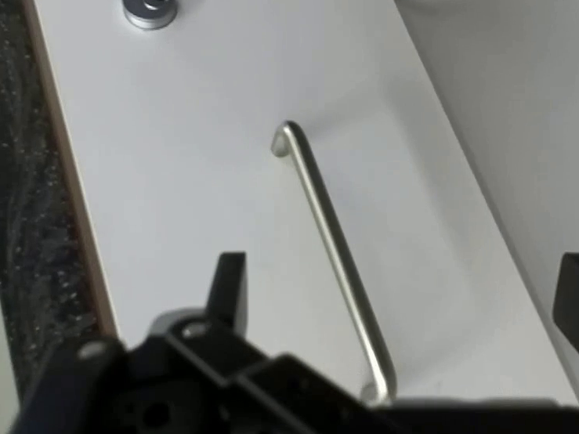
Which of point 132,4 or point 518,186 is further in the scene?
point 518,186

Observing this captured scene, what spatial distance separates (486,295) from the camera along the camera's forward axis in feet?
0.780

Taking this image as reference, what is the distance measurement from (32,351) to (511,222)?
264mm

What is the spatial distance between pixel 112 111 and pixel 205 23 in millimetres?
59

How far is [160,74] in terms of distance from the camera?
0.803 ft

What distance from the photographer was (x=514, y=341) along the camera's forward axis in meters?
0.234

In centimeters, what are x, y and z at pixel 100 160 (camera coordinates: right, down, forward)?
(-7.5, -2.2, 22.9)

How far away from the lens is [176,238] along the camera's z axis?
0.737ft

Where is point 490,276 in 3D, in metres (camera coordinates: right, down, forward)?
(0.084, 0.025, 0.241)

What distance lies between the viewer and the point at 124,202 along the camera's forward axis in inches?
8.88

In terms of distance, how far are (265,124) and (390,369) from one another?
0.375 feet

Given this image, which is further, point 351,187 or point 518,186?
point 518,186

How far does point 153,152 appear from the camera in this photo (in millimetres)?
234

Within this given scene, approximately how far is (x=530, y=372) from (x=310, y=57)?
0.163 meters

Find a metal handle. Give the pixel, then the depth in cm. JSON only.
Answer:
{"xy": [334, 240], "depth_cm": 19.8}

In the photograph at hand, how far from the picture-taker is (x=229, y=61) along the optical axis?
0.825ft

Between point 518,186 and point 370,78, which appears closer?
point 370,78

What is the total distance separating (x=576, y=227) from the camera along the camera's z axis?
1.123 feet
